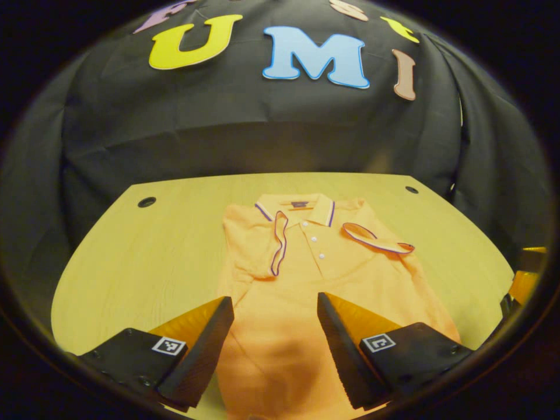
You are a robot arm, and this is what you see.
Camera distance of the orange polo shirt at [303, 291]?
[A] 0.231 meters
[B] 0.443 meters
[A]
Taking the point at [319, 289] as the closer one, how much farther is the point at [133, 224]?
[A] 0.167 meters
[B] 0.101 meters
[B]
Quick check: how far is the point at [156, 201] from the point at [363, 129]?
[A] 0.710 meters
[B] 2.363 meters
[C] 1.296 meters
[A]
